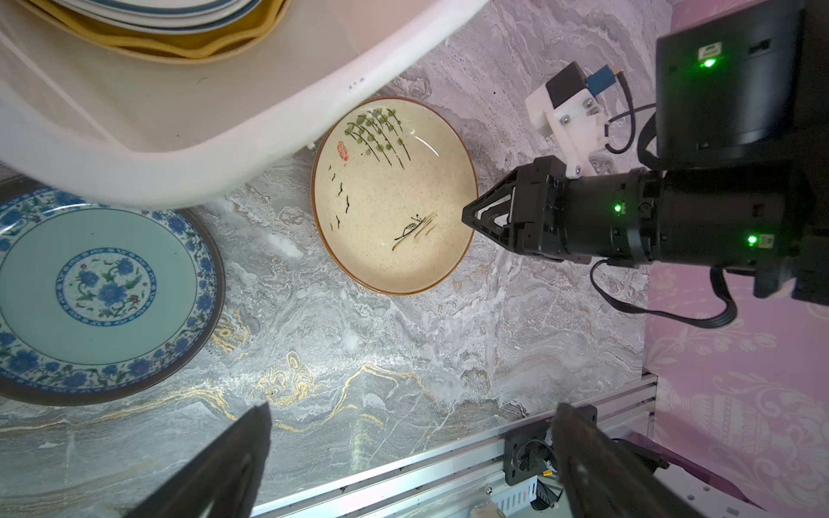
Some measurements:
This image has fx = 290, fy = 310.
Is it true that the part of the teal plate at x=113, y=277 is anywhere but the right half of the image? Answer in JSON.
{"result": "yes"}
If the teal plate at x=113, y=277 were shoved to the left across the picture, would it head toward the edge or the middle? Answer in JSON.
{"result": "the edge"}
